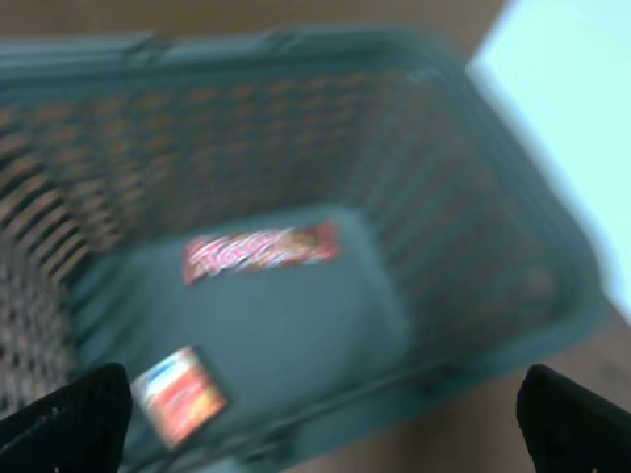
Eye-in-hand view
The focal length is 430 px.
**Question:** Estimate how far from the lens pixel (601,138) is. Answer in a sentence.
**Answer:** The camera is 60.4 cm from pixel (601,138).

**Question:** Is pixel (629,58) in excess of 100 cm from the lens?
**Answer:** No.

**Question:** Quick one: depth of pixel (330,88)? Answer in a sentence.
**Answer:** That's 38.8 cm.

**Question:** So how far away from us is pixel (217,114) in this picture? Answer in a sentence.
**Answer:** I'd say 36.5 cm.

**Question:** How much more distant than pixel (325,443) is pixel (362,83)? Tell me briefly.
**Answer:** Roughly 18.5 cm.

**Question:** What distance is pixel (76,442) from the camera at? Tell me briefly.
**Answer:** Maybe 7.9 cm.

